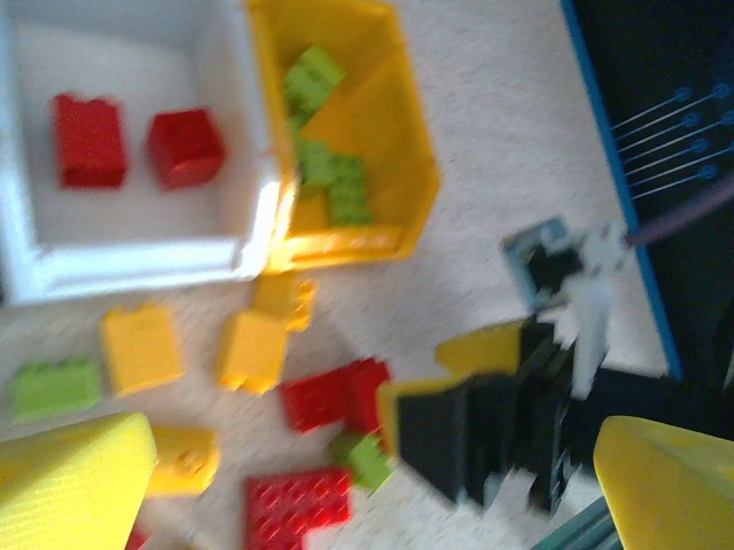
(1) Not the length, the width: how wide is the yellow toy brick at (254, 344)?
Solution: 3.6 centimetres
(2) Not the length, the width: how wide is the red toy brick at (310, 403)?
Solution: 3.9 centimetres
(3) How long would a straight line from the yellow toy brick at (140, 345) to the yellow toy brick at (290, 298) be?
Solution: 8.8 centimetres
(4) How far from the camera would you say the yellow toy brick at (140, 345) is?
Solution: 22.4 centimetres
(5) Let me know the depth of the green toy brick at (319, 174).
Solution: 30.4 centimetres
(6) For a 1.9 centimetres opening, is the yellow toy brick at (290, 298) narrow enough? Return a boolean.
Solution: false
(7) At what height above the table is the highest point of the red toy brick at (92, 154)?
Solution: 3.5 centimetres
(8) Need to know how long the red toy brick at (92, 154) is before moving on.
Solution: 4.5 centimetres
